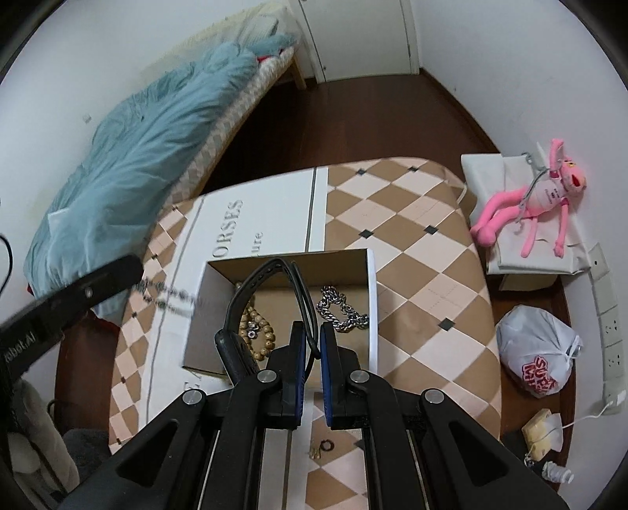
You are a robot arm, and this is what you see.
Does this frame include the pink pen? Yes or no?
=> No
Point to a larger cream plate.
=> I can't answer that: there isn't a larger cream plate in the photo.
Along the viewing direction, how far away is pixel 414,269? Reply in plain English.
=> 0.252 metres, roughly.
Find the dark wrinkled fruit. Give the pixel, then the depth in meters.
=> I'd need a view that shows the dark wrinkled fruit, and this one doesn't.
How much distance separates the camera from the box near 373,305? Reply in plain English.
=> Roughly 0.176 metres from the viewpoint.
